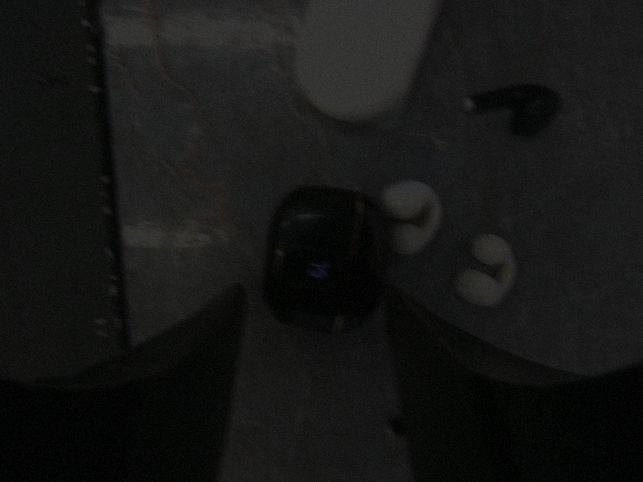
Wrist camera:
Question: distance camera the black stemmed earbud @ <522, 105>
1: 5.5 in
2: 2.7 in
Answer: 1

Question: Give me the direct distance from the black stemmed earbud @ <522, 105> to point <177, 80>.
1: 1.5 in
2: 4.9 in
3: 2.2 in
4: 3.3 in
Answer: 2

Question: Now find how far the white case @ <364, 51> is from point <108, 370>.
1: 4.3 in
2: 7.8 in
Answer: 1

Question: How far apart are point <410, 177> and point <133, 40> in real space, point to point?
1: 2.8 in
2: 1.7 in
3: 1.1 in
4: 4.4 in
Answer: 4

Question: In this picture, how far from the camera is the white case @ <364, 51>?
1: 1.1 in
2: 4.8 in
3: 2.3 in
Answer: 2

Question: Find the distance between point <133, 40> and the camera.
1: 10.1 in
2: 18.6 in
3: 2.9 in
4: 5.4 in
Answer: 4

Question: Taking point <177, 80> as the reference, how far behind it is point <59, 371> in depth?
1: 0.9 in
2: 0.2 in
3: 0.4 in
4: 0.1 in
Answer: 1

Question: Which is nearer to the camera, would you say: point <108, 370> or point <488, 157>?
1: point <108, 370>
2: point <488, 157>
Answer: 1

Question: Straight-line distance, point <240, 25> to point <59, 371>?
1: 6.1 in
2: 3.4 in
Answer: 1

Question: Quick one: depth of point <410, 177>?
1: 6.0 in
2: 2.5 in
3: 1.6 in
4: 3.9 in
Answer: 1

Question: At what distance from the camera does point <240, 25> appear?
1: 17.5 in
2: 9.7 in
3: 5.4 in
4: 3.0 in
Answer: 3

